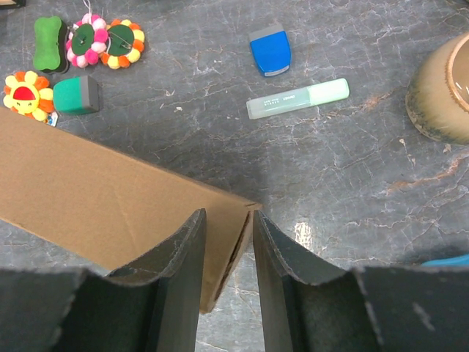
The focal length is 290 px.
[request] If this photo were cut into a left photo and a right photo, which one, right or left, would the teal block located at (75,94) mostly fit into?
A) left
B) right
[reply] A
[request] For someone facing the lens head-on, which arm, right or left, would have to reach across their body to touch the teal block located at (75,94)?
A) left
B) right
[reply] A
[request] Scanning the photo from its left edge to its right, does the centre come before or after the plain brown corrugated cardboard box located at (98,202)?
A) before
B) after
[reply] B
